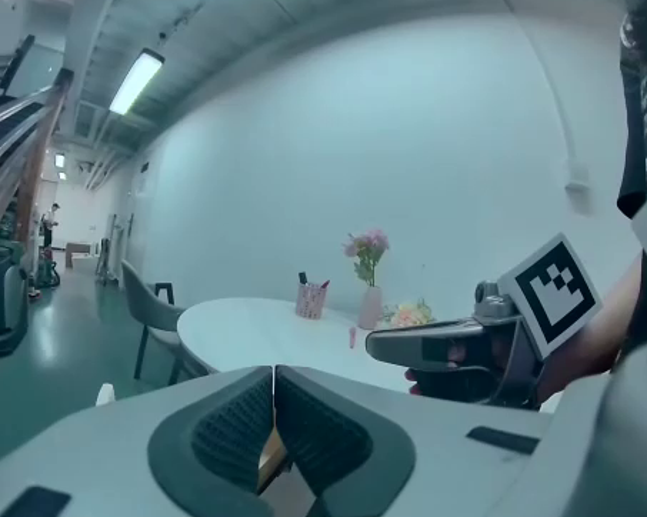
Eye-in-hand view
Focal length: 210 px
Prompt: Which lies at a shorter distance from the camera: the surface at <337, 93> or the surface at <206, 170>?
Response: I'd say the surface at <337, 93>.

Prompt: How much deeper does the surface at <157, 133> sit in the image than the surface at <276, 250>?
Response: I'd say 40.8 inches.

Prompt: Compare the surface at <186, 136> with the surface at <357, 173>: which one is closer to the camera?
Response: I'd say the surface at <357, 173>.

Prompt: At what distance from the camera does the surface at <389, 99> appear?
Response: I'd say 33.0 inches.

